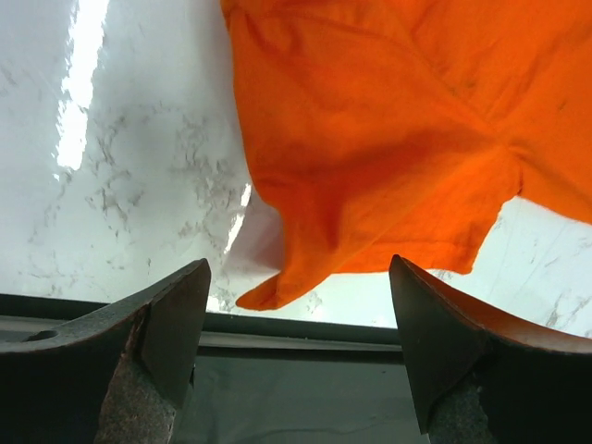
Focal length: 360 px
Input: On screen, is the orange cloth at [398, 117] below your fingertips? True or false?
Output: false
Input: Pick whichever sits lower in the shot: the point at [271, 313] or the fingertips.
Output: the point at [271, 313]
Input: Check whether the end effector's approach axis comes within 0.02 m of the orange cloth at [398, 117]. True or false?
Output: false
